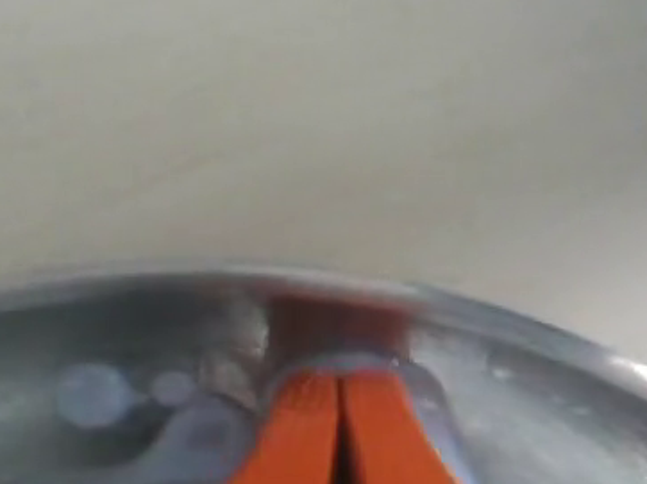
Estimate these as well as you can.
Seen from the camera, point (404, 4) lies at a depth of 0.12 m.
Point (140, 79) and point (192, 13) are 0.01 m apart.
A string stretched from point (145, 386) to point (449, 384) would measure 0.04 m.
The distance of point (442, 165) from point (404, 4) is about 0.02 m.
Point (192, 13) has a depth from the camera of 0.12 m.
